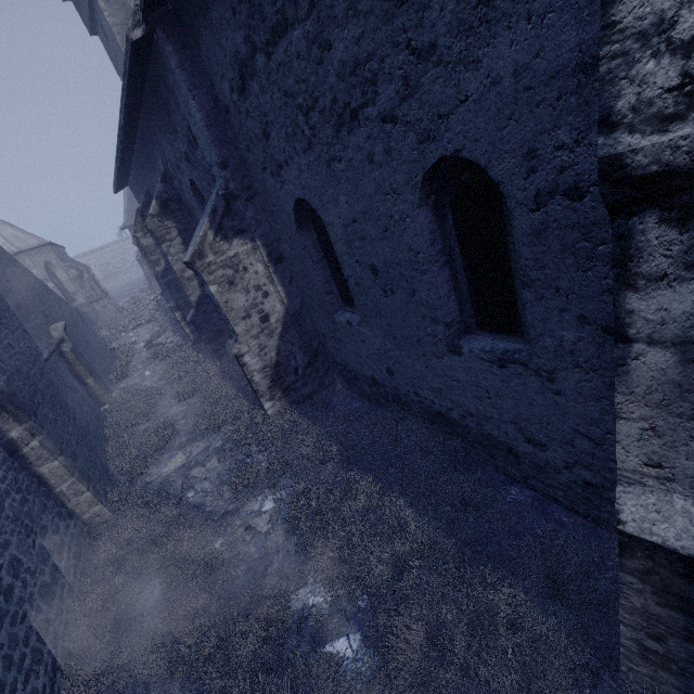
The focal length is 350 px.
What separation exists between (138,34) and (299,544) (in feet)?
26.1

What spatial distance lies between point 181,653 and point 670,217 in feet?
19.1

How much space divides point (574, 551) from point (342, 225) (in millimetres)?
4597

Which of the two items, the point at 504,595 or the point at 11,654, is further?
the point at 11,654

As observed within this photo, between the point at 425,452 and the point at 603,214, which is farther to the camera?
the point at 425,452

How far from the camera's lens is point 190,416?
9719 mm

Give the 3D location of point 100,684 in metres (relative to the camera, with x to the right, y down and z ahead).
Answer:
(-2.83, 3.87, 3.98)

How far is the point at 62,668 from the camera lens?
4.11 m

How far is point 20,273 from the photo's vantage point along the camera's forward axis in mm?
12414

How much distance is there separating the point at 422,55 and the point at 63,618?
7.68 m

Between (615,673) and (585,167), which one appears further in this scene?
(615,673)

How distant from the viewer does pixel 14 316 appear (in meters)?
9.56

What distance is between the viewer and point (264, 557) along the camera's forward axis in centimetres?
505

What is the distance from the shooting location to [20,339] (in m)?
8.59

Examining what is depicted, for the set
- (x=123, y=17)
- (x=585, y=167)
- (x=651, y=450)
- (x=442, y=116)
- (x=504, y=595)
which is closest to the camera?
(x=651, y=450)

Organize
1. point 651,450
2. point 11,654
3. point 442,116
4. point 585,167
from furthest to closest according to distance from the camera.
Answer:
point 11,654 > point 442,116 > point 585,167 > point 651,450

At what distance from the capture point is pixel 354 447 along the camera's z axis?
6172 mm

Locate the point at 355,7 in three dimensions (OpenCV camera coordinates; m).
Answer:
(0.07, -2.85, 2.91)

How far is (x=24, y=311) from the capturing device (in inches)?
426

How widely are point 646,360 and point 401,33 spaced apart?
292 cm

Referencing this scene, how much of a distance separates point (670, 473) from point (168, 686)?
526 cm

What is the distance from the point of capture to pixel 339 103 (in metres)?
3.61

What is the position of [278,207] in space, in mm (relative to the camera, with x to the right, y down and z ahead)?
(-1188, -2405, 5988)
